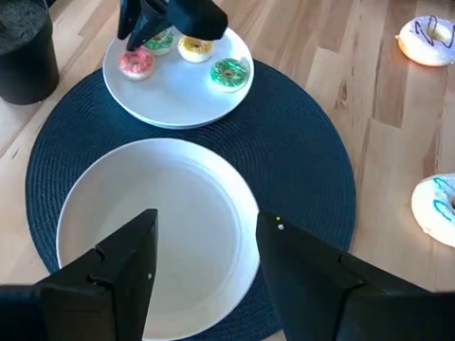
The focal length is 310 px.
Which side of the tiny pink donut at (136, 62) would I tap, right or left as seen in the image, to move it closer to the tiny green donut at (228, 70)?

Left.

Counting sideways only, which of the tiny pink donut at (136, 62) or the tiny green donut at (228, 70) sits farther from the right side of the frame?

The tiny pink donut.

